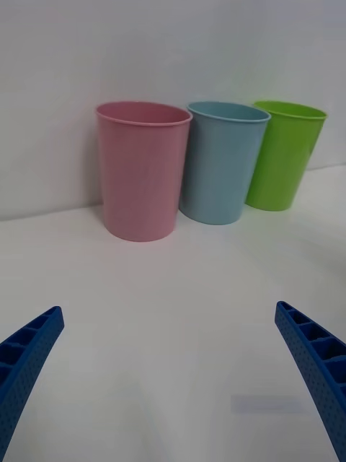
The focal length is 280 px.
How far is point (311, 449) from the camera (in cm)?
28.5
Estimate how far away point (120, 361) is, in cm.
34.4
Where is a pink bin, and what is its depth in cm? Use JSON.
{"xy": [140, 174], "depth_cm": 47.0}
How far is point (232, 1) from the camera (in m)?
0.53
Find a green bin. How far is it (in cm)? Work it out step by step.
Position in the image: (284, 156)
Edges: (281, 210), (290, 102)
Size in the image = √((290 − 281)² + (210 − 102)²) = 108 px
Actual size ≈ 25.9 cm
Distance from the camera = focal length × actual size ÷ size in the image = 280 × 25.9 ÷ 108 = 67.1 cm
